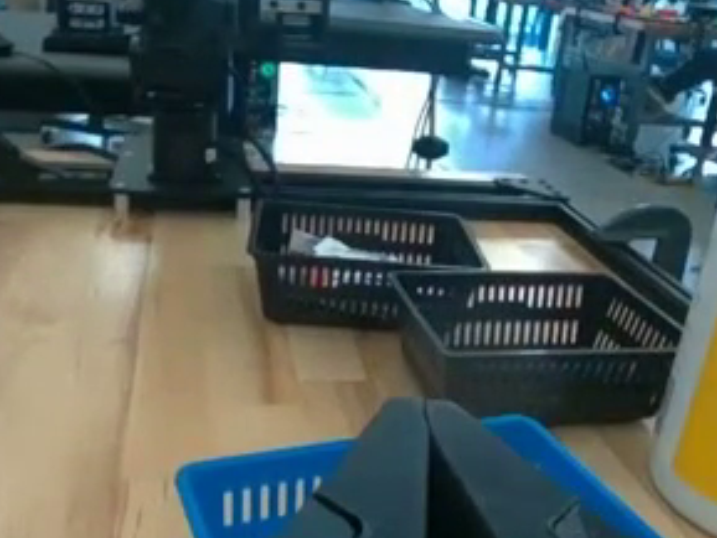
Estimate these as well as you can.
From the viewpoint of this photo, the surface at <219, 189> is 28.3 in away.
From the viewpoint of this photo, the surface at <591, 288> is 20.7 in away.
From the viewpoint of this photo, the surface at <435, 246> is 24.1 in away.
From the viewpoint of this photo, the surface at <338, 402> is 17.6 in away.
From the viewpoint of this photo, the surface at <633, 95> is 180.1 in away.
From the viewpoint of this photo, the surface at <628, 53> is 180.3 in away.
